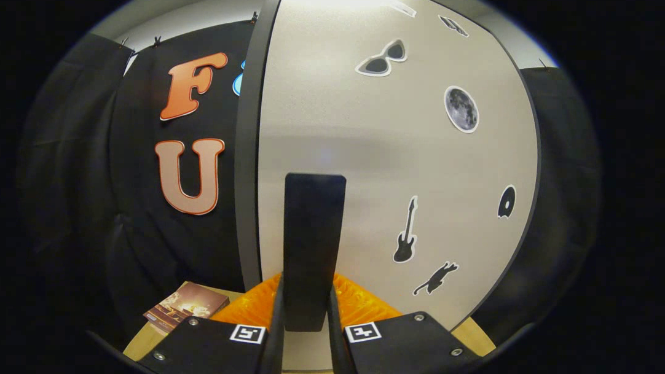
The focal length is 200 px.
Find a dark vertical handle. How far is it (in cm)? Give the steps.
Location: (313, 190)
Endpoints: (283, 251), (337, 254)
Span in the image = √((337 - 283)² + (254 - 251)²) = 54 px
True span ≈ 2.8 cm
Distance = focal length × true span / span in the image = 200 × 2.8 / 54 = 10.4 cm
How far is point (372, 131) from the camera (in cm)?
11.4
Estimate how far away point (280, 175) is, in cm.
12.0
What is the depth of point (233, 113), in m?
0.59
